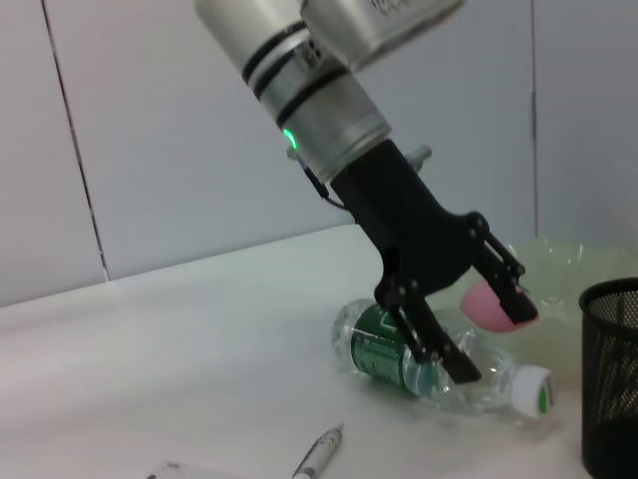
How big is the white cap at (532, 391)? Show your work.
Real span ~ 3.2 cm
Edge pixels: (530, 416), (536, 366)
Span in the image = sqrt((536 - 530)**2 + (416 - 366)**2) = 50 px
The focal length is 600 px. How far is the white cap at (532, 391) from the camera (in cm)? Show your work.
Distance = focal length * real span / span in the image = 600 * 3.2 / 50 = 38.4 cm
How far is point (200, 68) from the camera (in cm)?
85.2
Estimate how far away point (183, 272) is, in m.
0.86
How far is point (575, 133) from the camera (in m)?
0.58
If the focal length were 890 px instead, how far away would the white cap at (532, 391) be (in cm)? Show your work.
Distance = focal length * real span / span in the image = 890 * 3.2 / 50 = 57.0 cm
